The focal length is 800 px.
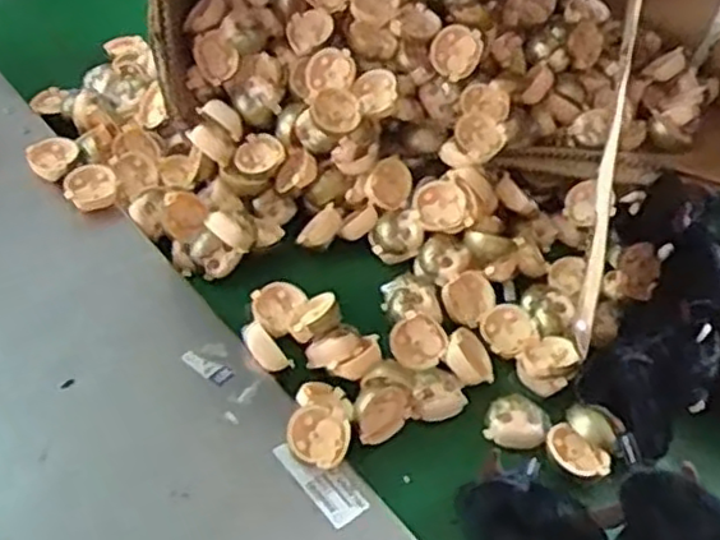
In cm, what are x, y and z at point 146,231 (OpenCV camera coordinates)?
(-20.4, -3.7, 75.9)

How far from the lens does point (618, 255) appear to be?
77.4 centimetres

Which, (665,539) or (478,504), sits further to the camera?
(478,504)

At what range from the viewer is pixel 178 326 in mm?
670

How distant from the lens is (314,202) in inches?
31.39

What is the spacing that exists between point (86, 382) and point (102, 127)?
0.34 meters

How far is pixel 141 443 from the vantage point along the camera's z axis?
592mm

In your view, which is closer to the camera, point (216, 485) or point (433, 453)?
point (216, 485)

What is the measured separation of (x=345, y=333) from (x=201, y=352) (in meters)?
0.12

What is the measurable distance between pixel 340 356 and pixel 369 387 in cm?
3.8

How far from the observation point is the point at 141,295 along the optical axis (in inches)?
26.95

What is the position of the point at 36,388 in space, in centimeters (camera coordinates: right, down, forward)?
(-25.1, 9.2, 61.1)

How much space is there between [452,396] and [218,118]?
0.35 meters

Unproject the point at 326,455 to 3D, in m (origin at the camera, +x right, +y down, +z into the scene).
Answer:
(-0.025, 0.137, 0.595)

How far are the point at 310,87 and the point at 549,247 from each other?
28.6 centimetres

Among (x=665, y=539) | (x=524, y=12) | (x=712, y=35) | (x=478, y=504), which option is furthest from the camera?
(x=712, y=35)

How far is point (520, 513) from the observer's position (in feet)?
1.92

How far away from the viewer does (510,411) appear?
0.66 m

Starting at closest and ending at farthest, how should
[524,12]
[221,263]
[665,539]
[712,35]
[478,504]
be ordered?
[665,539]
[478,504]
[221,263]
[524,12]
[712,35]

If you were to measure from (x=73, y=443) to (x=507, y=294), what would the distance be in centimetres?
40.2

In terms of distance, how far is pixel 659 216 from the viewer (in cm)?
74.9

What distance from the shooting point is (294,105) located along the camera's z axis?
79.1cm

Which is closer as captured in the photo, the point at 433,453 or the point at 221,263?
the point at 433,453
